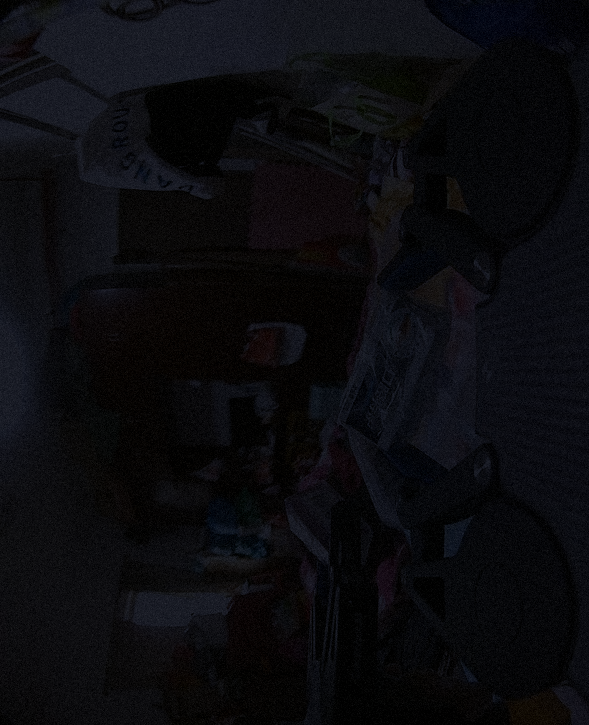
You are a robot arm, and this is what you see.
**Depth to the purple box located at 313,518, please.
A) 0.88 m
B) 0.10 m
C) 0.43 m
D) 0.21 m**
D)

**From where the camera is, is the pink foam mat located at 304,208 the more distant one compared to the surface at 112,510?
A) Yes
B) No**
B)

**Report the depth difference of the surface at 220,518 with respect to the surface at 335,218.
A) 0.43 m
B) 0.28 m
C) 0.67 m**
A)

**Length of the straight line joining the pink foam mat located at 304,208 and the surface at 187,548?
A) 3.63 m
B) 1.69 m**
A)

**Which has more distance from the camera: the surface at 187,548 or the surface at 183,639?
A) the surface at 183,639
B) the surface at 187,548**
B)

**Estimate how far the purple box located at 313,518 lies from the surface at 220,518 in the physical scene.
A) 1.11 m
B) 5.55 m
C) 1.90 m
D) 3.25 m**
D)

